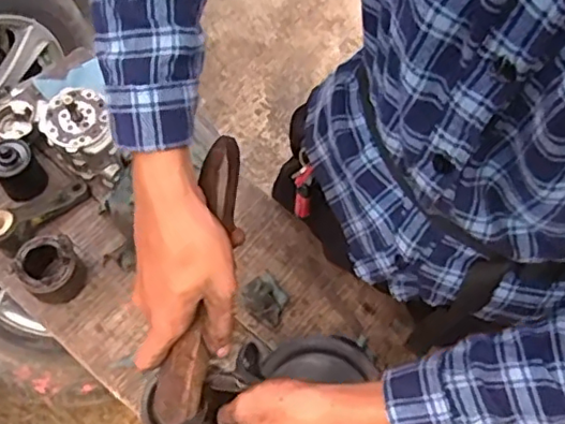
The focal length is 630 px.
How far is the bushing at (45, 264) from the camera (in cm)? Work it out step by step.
Edges: (31, 239), (69, 301)
True size ≈ 9.6 cm
Size in pixels = √((69 − 31)² + (301 − 239)²) = 73 px
Distance from the camera = focal length × true size / size in pixels = 630 × 9.6 / 73 = 82.8 cm
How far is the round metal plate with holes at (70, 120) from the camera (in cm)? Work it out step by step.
Edges: (37, 122), (109, 122)
True size ≈ 9.8 cm
Size in pixels = 109 − 37 = 72 px
Distance from the camera = focal length × true size / size in pixels = 630 × 9.8 / 72 = 85.8 cm
